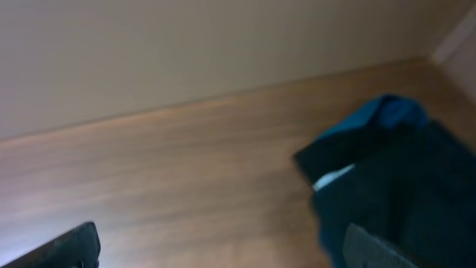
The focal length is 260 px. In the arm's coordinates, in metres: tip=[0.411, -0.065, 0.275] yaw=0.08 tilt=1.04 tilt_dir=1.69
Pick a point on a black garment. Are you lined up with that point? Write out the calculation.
Black garment: at (407, 194)
Going straight down, the gripper lands: below the image
Error right in the image: about 0.215 m
Error up in the image: about 0.107 m
Image right, in the arm's axes = (cos(yaw), sin(yaw)) = (cos(0.08), sin(0.08)) = (0.997, 0.080)
Image up, in the arm's axes = (-sin(yaw), cos(yaw)) = (-0.080, 0.997)
Move = error right * image right + error up * image up = 0.215 * (0.997, 0.080) + 0.107 * (-0.080, 0.997) = (0.206, 0.124) m
Goal = tip + move = (0.411, -0.065) + (0.206, 0.124) = (0.617, 0.059) m
Length of the move = sqrt(0.206^2 + 0.124^2) = 0.240 m
Lined up (within 0.02 m)? 0.240 >= 0.02, so no
